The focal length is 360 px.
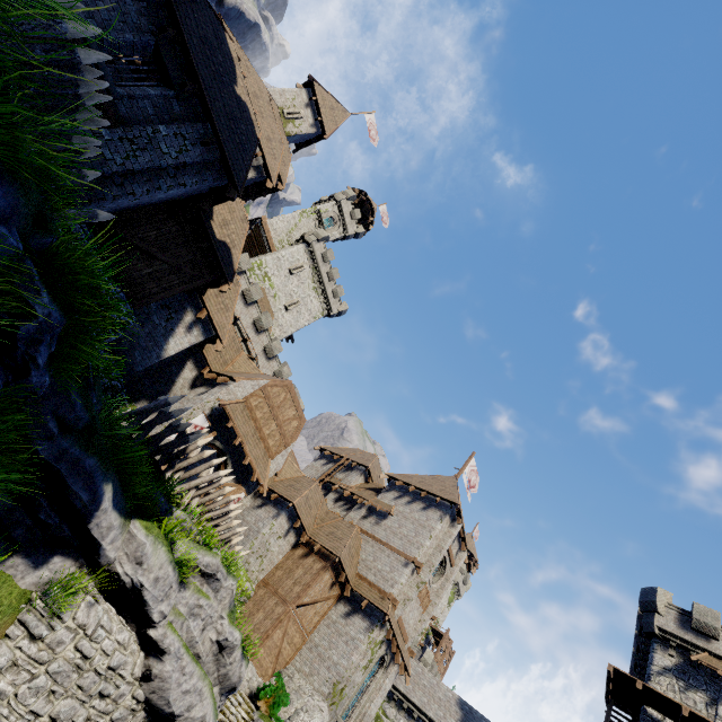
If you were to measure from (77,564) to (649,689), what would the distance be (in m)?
30.2

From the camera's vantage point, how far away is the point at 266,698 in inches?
675

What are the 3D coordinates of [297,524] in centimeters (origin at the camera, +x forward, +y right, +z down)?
(2305, -407, 1041)

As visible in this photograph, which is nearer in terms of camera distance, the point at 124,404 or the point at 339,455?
the point at 124,404

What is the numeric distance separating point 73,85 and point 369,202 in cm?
5545

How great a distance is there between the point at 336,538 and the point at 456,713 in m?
19.6

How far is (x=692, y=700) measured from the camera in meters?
21.5

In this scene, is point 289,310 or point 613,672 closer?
point 613,672

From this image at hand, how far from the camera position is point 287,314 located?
148ft

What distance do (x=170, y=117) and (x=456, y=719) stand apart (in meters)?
42.0

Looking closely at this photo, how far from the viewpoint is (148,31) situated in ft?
31.9

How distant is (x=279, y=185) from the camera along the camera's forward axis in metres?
22.8

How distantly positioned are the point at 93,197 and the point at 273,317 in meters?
34.6

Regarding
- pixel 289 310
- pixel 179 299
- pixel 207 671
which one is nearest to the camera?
pixel 207 671

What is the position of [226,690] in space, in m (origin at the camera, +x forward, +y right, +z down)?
(12.58, -4.70, 11.50)

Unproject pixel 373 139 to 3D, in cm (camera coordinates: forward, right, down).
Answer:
(3531, 127, -2168)

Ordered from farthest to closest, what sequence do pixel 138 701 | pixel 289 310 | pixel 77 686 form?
1. pixel 289 310
2. pixel 138 701
3. pixel 77 686

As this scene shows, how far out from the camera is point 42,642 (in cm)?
734

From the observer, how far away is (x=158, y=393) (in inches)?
763

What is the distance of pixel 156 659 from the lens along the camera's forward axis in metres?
9.48

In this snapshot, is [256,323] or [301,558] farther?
[256,323]

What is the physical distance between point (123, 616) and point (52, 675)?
1742 millimetres

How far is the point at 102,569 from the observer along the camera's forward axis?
8148mm
